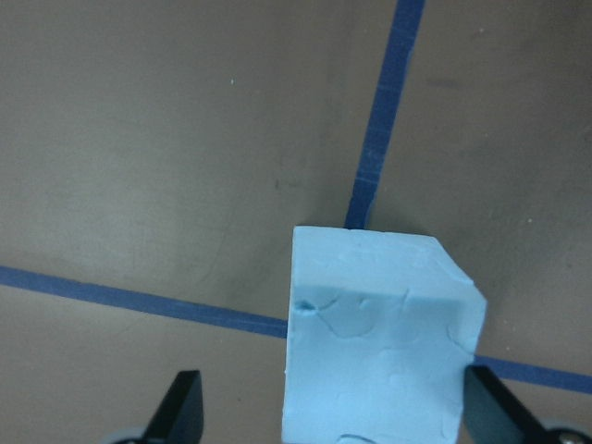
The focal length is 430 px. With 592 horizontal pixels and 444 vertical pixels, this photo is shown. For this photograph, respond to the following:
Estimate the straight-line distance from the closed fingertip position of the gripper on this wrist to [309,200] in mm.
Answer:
71

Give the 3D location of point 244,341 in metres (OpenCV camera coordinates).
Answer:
(-0.026, 0.057, 0.206)

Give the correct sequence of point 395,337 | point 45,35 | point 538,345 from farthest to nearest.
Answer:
1. point 538,345
2. point 45,35
3. point 395,337

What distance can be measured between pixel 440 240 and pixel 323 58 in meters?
0.091

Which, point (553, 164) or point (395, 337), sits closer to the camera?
point (395, 337)

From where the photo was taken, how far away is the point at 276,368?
211 mm

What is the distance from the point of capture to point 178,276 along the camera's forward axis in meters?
0.196

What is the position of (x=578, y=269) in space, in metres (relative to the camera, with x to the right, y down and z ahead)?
(0.124, 0.021, 0.189)

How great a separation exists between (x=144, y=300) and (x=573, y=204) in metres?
0.193

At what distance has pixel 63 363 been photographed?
21.4 cm

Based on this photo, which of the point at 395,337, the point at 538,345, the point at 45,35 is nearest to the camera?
the point at 395,337

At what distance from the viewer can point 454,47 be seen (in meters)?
0.162

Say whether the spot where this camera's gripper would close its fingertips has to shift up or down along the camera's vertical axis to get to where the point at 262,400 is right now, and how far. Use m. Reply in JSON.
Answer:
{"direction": "down", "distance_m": 0.033}

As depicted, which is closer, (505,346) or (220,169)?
(220,169)

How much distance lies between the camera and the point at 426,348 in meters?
0.134

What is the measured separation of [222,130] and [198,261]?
0.195 feet

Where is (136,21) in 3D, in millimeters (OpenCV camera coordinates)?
(-61, -76, 163)

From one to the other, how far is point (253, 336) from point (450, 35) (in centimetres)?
15.3

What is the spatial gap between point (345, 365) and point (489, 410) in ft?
0.142

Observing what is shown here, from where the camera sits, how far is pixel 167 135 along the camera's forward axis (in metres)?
0.176

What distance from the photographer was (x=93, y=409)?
0.730 ft

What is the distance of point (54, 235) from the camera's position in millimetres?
192

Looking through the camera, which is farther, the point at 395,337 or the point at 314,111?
the point at 314,111

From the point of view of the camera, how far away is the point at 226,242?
0.190m

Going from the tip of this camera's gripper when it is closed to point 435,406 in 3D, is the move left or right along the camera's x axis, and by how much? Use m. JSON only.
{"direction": "right", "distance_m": 0.033}

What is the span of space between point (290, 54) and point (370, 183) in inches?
2.37

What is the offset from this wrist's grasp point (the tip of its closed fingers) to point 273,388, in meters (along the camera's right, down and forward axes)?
(-0.024, 0.025, 0.054)
